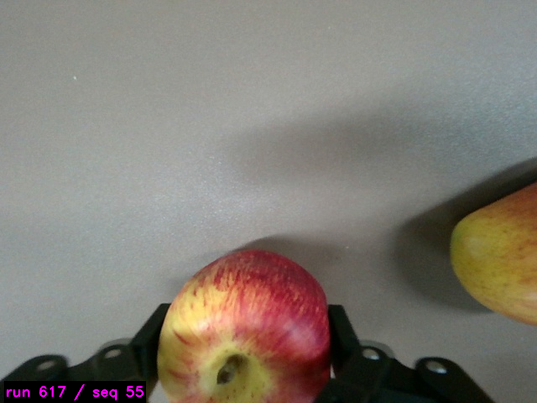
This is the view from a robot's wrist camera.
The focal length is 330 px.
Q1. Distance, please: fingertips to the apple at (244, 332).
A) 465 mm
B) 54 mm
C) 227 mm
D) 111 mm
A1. B

